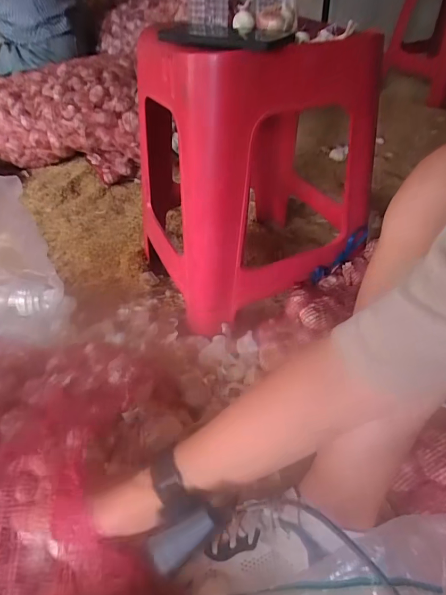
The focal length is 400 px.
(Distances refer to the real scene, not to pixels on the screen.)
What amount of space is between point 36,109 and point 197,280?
3.248 feet

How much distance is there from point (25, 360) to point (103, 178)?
2.660ft

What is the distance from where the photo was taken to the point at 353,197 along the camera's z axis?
0.666m

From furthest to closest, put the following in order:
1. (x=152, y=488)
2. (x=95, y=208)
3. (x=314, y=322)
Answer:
1. (x=95, y=208)
2. (x=314, y=322)
3. (x=152, y=488)

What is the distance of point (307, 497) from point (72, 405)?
35.7cm

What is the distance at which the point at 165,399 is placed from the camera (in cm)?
60.3

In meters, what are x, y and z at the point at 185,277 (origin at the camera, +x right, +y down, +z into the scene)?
(-0.063, -0.034, 0.673)

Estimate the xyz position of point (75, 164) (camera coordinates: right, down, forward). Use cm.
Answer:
(-52.0, -47.1, 140.9)

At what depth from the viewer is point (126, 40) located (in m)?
1.722

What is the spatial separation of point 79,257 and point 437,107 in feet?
4.647

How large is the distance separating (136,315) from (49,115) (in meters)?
0.849

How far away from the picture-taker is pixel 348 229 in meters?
0.697

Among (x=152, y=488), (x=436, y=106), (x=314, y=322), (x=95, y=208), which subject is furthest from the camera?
(x=436, y=106)

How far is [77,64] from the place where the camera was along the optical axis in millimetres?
1350

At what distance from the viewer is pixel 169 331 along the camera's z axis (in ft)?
2.357

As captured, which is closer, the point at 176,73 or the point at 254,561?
the point at 254,561

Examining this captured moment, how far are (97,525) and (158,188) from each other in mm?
725

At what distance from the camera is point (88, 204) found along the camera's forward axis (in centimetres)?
119.4

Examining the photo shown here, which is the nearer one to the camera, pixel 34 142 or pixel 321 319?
pixel 321 319

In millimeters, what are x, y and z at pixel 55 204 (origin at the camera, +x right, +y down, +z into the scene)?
(-507, -281, 1208)

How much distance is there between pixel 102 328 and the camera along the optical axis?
0.719m

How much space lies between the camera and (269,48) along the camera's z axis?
0.462m
